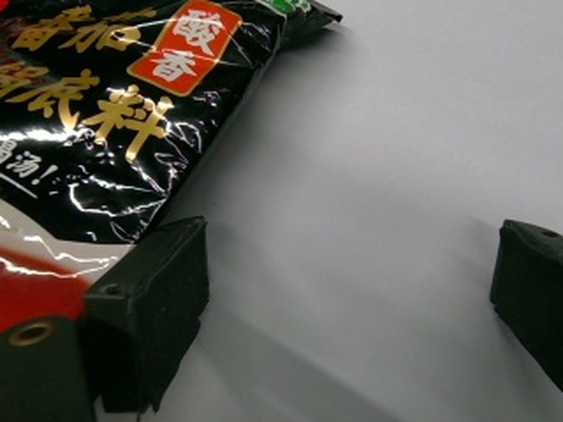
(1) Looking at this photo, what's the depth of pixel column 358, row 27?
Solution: 15.2 cm.
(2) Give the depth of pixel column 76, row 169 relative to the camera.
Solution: 8.9 cm.
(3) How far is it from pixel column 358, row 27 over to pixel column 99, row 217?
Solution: 12.3 cm.
